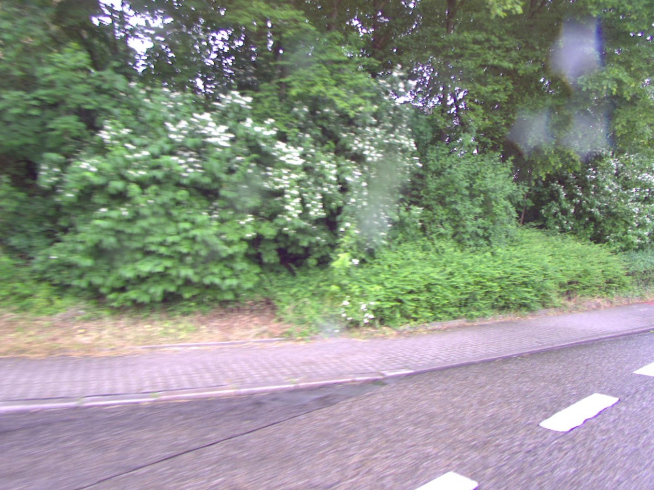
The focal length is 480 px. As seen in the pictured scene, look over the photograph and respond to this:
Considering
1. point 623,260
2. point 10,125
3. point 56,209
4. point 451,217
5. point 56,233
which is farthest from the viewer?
point 623,260

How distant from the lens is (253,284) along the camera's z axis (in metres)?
7.74

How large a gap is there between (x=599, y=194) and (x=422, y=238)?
7603 millimetres

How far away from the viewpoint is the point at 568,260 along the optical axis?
12.0m

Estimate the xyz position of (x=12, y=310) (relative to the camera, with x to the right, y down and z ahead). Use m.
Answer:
(-4.77, 0.96, 6.89)

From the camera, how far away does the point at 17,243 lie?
732 cm

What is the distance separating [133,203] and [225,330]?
7.66 feet

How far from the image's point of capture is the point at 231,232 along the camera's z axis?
296 inches

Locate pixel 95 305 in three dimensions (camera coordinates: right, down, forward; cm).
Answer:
(-374, 94, 747)

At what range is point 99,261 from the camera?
7.23m

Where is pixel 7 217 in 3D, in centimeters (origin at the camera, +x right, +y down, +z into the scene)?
(-526, -45, 752)

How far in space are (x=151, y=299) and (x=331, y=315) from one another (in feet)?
9.77

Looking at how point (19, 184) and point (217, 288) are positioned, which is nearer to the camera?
point (217, 288)

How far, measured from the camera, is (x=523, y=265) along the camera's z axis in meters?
10.7

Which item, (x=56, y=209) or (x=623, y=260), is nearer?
(x=56, y=209)

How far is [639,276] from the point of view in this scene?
14.3 metres

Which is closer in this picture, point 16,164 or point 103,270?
point 103,270

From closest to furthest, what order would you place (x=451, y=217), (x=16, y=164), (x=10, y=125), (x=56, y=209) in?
(x=10, y=125), (x=56, y=209), (x=16, y=164), (x=451, y=217)

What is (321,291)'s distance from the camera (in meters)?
8.48

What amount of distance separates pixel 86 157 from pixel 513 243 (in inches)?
398

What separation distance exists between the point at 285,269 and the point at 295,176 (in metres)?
1.92

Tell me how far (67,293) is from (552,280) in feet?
32.0

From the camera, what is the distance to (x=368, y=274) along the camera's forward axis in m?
8.74
